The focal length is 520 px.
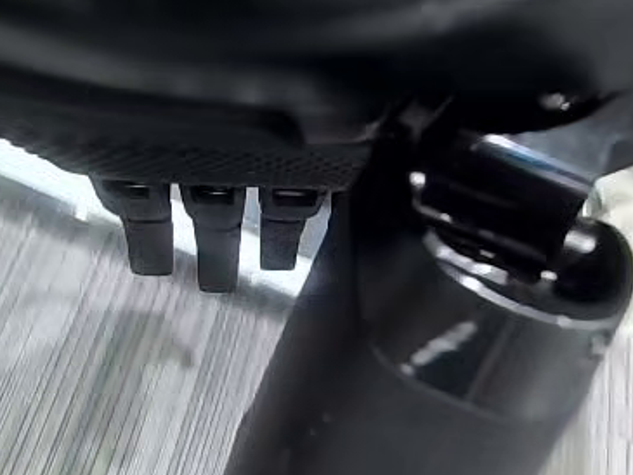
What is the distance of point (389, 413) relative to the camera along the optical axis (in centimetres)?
6.2

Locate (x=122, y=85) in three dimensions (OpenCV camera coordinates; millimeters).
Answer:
(-21, -17, 58)

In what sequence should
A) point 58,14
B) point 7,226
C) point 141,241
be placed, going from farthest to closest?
point 7,226 > point 141,241 > point 58,14

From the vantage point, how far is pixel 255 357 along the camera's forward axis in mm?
641

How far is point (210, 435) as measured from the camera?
588mm

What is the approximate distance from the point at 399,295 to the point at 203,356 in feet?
1.91

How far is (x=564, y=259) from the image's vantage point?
0.06 m

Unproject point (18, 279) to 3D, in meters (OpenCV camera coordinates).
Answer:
(-0.318, 0.045, 0.534)

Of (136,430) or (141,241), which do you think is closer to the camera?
(141,241)

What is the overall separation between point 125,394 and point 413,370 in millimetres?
565

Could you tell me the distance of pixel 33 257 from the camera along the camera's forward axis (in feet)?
1.80

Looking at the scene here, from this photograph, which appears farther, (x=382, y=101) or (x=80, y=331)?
(x=80, y=331)

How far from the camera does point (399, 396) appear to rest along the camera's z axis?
61mm

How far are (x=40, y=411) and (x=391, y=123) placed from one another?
567mm

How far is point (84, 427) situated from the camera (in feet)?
1.73

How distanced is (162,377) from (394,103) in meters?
0.58

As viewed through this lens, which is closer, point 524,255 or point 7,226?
point 524,255

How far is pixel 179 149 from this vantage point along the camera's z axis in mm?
70

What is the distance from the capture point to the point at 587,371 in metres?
0.06

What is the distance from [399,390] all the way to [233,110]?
3.8 centimetres

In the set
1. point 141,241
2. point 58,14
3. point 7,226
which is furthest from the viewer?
point 7,226

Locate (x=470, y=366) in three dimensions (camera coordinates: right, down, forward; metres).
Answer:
(0.017, 0.014, 0.057)

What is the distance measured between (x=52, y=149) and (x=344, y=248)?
4.1cm
